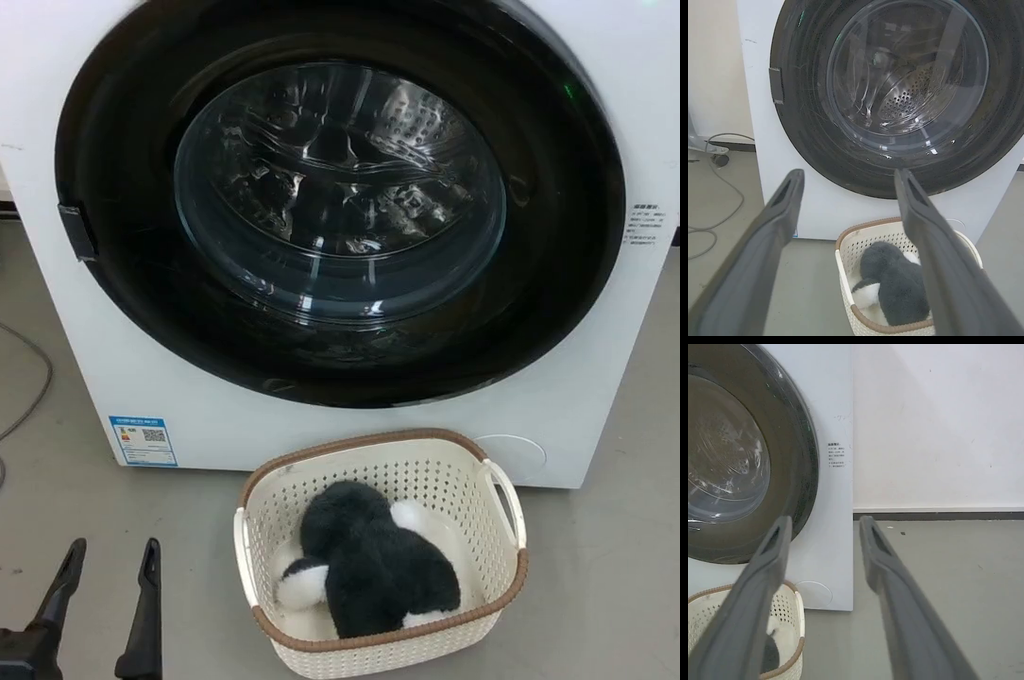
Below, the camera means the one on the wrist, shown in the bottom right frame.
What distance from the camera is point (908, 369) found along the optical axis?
791mm

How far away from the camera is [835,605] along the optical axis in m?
0.62

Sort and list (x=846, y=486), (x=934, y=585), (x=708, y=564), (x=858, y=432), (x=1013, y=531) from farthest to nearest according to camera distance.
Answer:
1. (x=1013, y=531)
2. (x=858, y=432)
3. (x=934, y=585)
4. (x=708, y=564)
5. (x=846, y=486)

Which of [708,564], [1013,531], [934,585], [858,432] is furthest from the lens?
[1013,531]

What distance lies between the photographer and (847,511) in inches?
18.67

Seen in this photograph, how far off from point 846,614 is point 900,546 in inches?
14.55

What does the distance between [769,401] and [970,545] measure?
876mm

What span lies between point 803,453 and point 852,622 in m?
0.49

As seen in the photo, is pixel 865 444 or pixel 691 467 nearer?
pixel 691 467

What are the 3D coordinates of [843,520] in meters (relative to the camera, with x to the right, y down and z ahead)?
(-0.028, 0.017, 0.485)

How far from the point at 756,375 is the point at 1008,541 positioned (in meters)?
1.02

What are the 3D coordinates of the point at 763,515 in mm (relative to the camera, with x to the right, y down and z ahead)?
(-191, 6, 452)

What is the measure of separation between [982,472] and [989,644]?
2.093 ft

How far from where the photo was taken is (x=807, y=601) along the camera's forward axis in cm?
61.5

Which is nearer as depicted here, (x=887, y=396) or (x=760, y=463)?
(x=760, y=463)

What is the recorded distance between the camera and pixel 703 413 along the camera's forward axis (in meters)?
0.40

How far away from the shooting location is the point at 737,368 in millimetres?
315

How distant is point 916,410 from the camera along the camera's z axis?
85.5 cm

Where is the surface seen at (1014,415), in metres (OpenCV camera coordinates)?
(0.562, -0.346, 0.886)

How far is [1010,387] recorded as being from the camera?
2.754 ft

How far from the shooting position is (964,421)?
88.6 centimetres

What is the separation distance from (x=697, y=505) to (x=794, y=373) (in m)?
0.38

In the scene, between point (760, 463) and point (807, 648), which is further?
point (807, 648)
